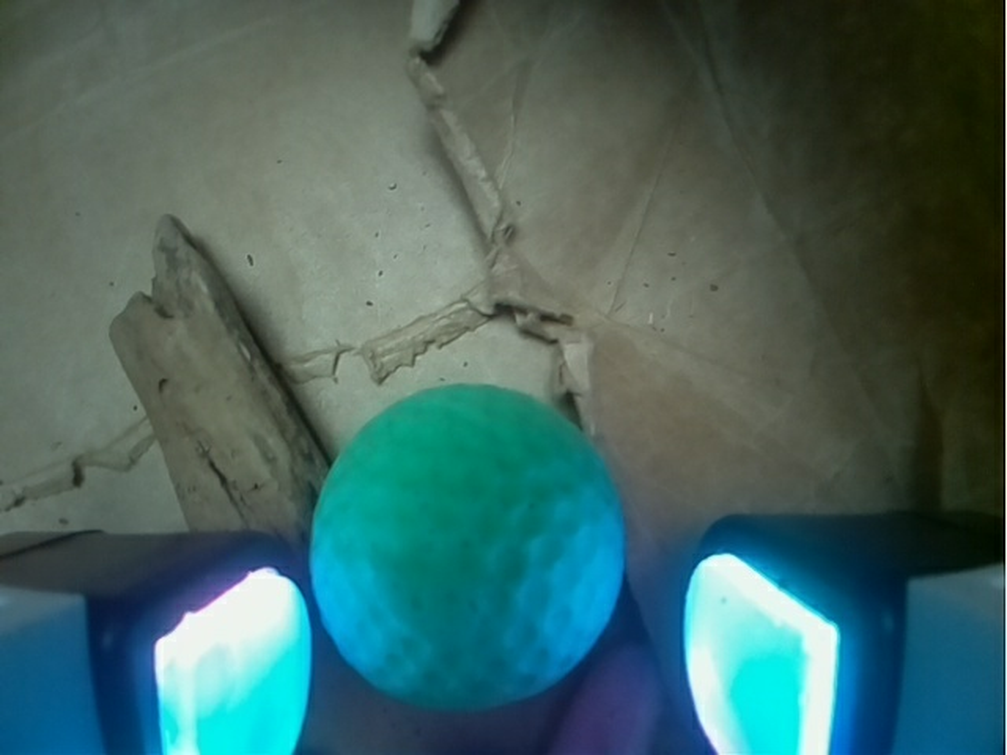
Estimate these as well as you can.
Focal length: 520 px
Looking at the pale mint-green knitted ball @ (460, 549), how wide is it?
a: 0.02 meters
b: 0.04 meters
Answer:
b
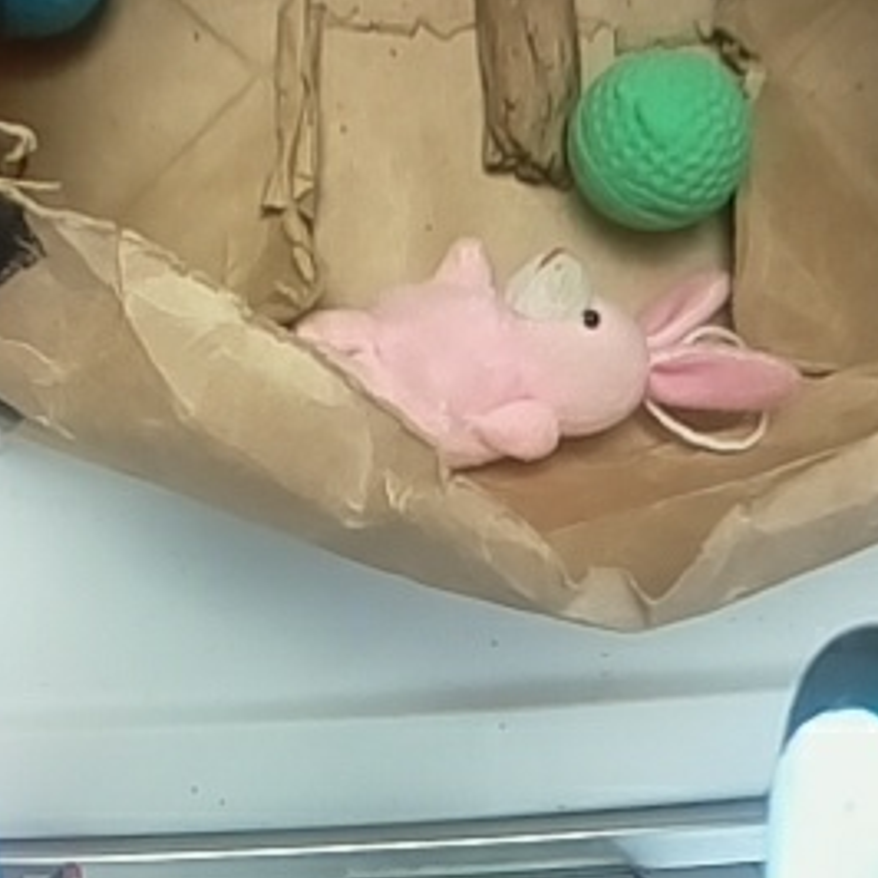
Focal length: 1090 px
Looking at the green ball @ (658, 140), how wide is it?
a: 0.18 meters
b: 0.11 meters
c: 0.04 meters
d: 0.07 meters
Answer:
c
